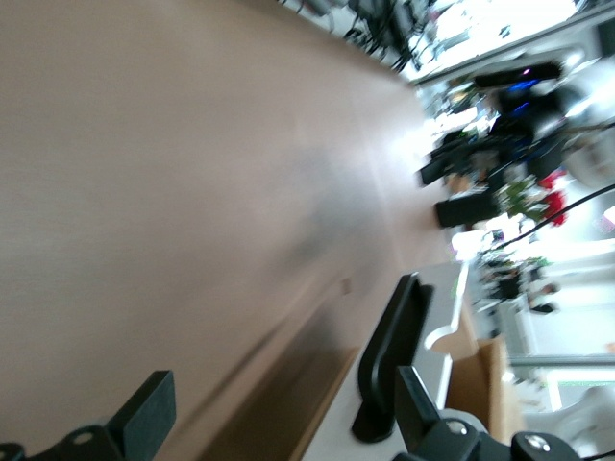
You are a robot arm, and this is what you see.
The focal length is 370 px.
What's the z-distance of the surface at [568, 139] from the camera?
Around 45.3 centimeters
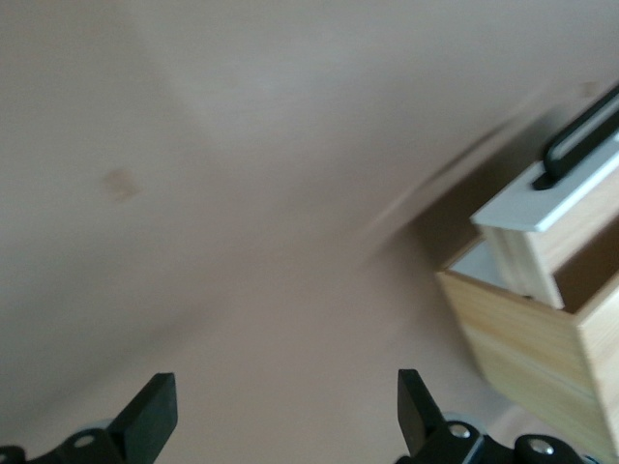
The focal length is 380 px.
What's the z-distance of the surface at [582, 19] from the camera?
Around 55.7 centimeters
